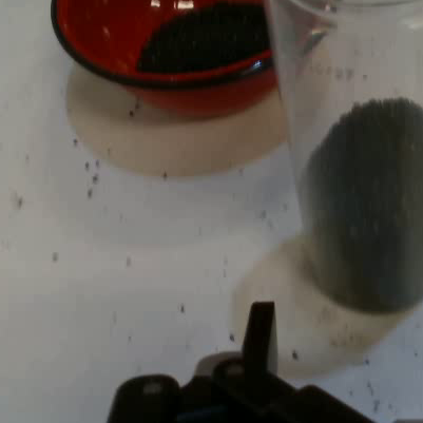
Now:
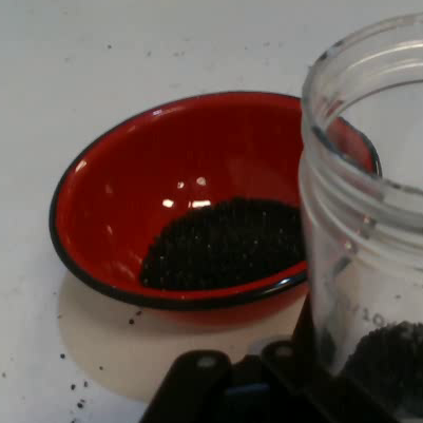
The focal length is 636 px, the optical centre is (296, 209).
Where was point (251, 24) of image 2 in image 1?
out of view
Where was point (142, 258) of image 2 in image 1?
[136, 58]
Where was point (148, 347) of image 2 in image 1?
[147, 133]
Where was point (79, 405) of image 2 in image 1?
[94, 178]
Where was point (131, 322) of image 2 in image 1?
[131, 113]
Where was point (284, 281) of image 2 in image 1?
[257, 63]
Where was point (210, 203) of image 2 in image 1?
[194, 4]
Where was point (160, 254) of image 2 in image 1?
[152, 54]
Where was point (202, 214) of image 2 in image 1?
[187, 18]
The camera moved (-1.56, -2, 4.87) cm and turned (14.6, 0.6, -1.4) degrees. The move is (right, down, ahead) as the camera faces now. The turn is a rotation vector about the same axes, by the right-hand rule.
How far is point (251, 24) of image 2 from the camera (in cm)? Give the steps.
Match in image 1: out of view, so can't triangulate
Depth by eye ≈ 55.5 cm
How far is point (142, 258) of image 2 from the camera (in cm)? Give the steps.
Match in image 1: (136, 58)
Lens distortion: small
Without the rotation = (136, 58) rotated by (-14.6, -0.6, 1.4) degrees = (135, 219)
Disparity in y = 219 - 258 = -39 px
Pixels from centre = 219 - 209 = 10 px
Depth = (focal length · move down - pixels from centre · move ahead) / disparity = (636 · (-2) - 10 · 4.87) / (-39) = (-1272 - 48.7) / (-39) = -1320.7 / (-39) = 33.9 cm
